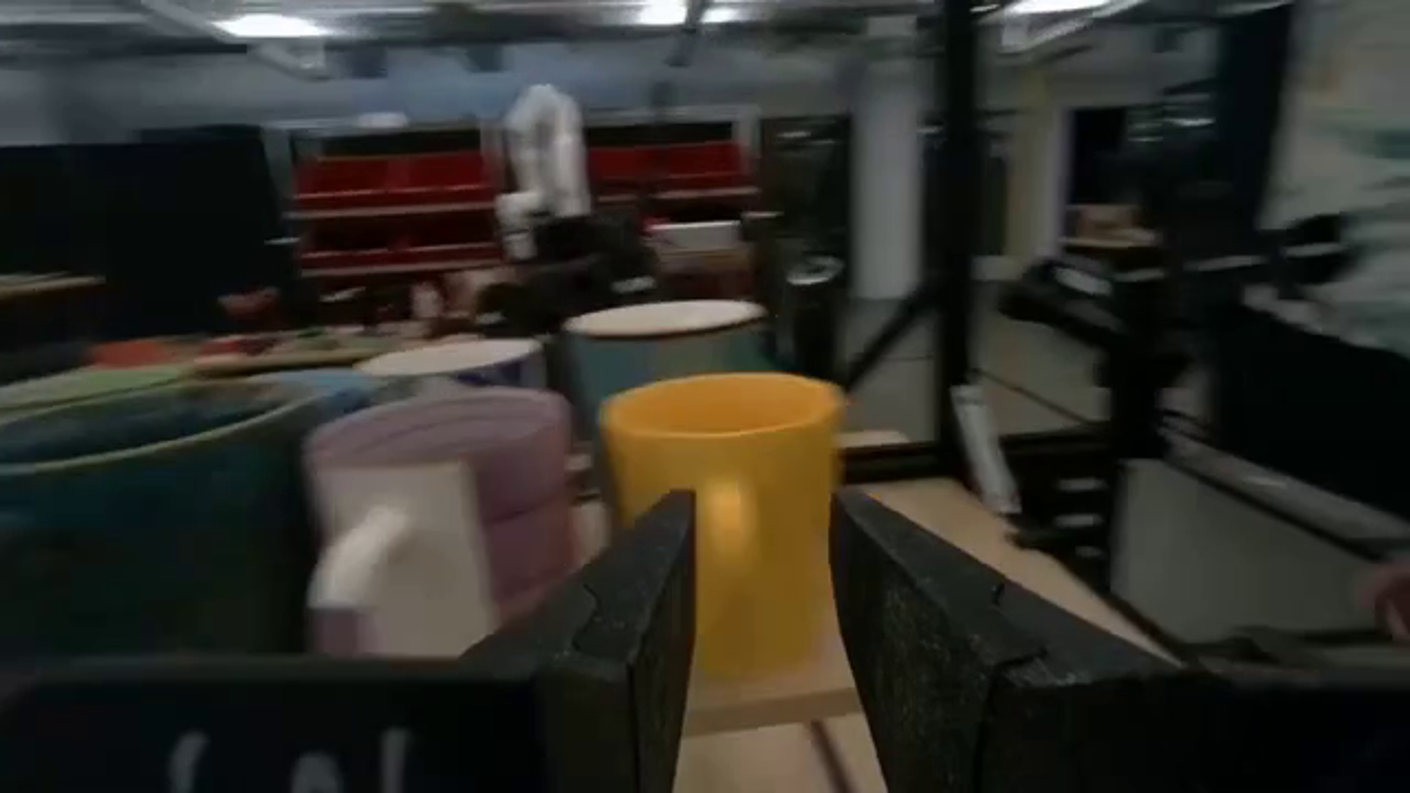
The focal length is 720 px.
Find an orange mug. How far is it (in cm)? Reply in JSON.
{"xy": [728, 529], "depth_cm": 21.7}
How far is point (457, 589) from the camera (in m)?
0.22
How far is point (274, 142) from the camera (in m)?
4.18
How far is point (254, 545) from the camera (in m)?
0.23
